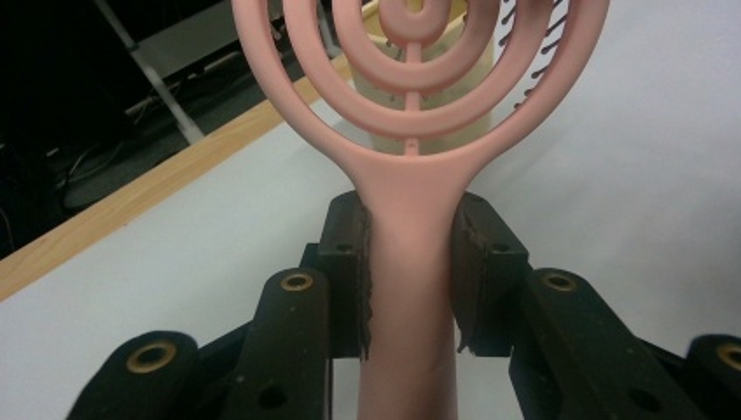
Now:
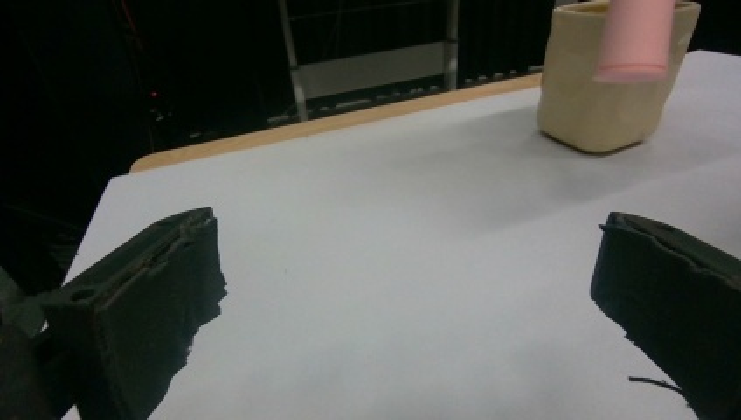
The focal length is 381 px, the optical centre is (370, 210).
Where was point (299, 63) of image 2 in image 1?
[137, 40]
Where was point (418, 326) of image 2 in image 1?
out of view
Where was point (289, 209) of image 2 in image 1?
hidden
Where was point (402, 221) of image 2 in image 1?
hidden
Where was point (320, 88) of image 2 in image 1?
[176, 60]
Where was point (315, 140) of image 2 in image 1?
[138, 230]
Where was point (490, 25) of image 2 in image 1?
out of view
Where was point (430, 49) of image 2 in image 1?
out of view
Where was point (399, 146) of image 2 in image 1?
[233, 214]
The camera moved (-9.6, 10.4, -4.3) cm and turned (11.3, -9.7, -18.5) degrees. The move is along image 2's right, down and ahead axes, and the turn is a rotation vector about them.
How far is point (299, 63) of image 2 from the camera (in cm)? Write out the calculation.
In image 1: (137, 40)
Lens distortion: small
Corrected for the turn = (137, 40) rotated by (-11.3, 9.7, 18.5) degrees = (274, 86)
Parallax in x = 274 − 299 = -25 px
Pixels from centre = 274 − 370 = -96 px
Depth = (focal length × move right − pixels from centre × move ahead) / parallax = (381 × (-9.6) − (-96) × (-4.3)) / (-25) = (-3657.6 − 412.8) / (-25) = -4070.4 / (-25) = 162.8 cm
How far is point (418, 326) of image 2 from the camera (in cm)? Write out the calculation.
In image 1: out of view, so can't triangulate
Estimated depth ≈ 20.0 cm
